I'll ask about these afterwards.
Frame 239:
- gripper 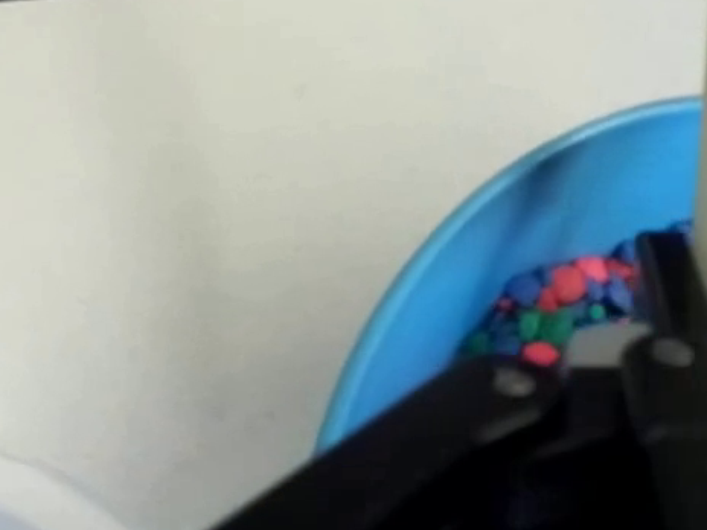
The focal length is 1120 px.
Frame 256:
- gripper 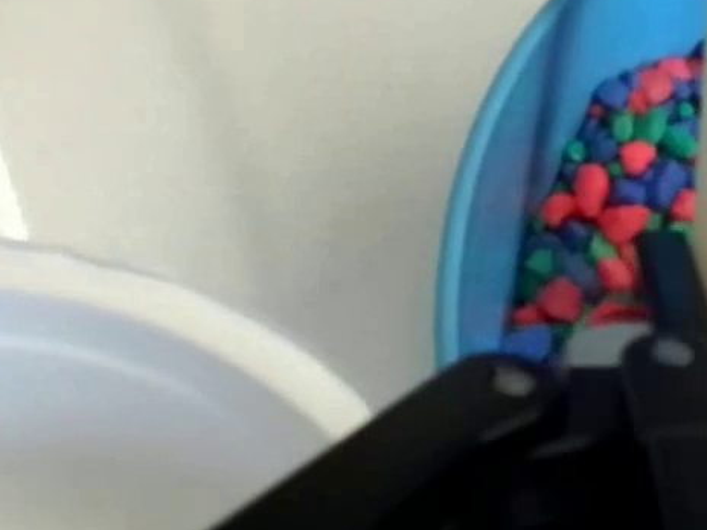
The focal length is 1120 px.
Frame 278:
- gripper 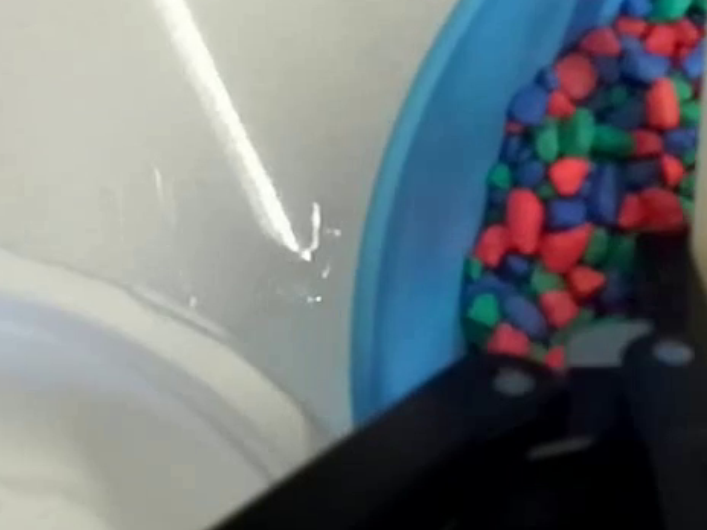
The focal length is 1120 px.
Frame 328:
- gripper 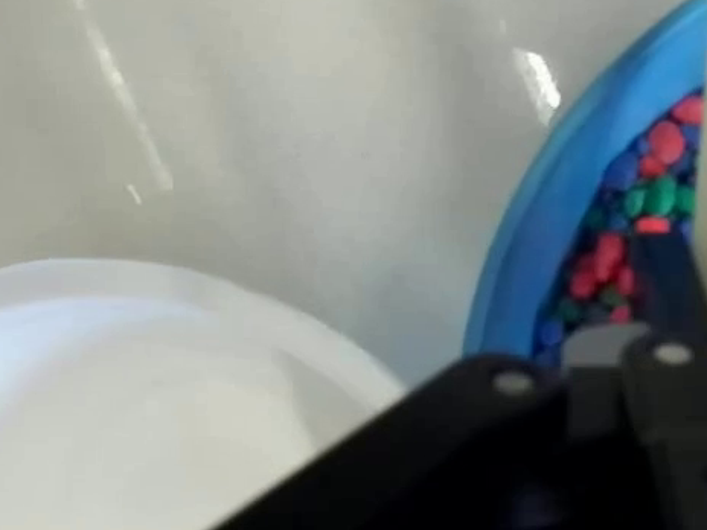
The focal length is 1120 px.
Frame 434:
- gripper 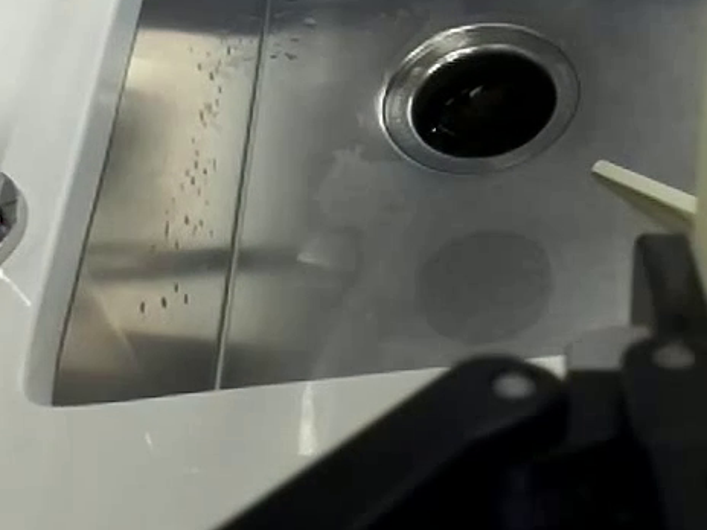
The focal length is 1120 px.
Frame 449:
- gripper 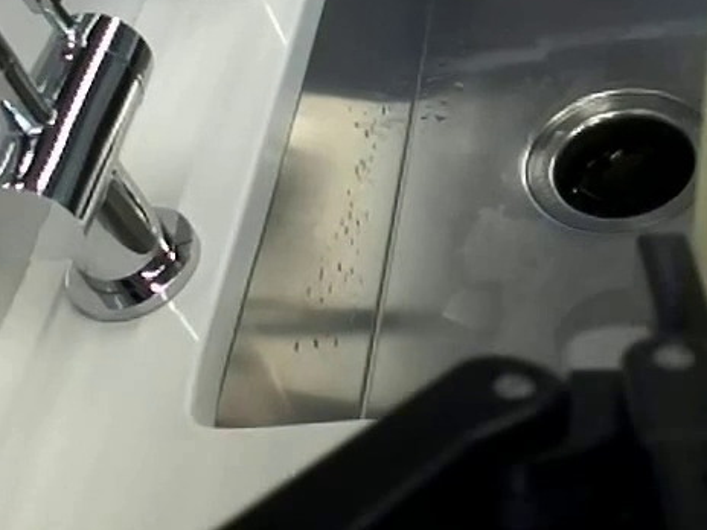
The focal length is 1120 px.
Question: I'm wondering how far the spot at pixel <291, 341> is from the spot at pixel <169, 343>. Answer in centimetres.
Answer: 8.4 cm

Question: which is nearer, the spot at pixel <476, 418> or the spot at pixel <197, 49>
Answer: the spot at pixel <476, 418>

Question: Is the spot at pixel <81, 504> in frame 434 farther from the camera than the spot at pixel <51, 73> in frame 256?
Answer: yes

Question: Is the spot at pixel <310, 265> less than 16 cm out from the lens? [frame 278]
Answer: no

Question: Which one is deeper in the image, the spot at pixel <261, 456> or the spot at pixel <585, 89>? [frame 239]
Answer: the spot at pixel <585, 89>

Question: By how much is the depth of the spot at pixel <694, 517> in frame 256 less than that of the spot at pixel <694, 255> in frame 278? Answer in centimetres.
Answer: 6.2 cm

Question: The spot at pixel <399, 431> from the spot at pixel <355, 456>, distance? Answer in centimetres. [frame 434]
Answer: 0.6 cm

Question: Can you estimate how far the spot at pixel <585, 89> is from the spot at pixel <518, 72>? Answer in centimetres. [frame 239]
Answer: 1.7 cm

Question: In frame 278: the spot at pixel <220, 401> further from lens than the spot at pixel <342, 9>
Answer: no

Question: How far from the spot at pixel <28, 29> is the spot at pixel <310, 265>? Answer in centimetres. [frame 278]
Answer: 6.8 cm

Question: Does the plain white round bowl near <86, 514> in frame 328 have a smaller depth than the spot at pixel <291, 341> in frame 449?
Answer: yes

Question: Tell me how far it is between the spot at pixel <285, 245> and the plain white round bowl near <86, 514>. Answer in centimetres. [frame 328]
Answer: 8.3 cm

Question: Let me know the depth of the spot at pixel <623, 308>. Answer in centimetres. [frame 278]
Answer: 16.8 cm

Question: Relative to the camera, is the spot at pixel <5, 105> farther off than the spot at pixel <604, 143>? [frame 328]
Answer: yes

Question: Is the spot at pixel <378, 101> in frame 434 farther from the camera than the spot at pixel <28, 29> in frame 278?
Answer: yes

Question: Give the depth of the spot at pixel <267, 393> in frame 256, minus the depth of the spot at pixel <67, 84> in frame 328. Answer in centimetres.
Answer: -10.1 cm

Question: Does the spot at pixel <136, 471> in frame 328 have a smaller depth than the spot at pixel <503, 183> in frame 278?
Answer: no

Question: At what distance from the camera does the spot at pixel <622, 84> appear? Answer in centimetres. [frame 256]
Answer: 20.1 cm

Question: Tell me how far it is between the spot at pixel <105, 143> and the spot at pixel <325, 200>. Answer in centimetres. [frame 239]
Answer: 4.5 cm

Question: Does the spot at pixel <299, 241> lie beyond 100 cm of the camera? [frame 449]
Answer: no

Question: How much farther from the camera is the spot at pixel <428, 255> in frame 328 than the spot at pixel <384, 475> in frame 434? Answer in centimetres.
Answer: 14.7 cm

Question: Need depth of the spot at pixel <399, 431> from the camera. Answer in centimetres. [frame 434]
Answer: 11.3 cm

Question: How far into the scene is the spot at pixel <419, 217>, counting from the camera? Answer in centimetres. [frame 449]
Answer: 68.0 cm

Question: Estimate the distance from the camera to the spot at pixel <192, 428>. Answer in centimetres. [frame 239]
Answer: 21.6 cm

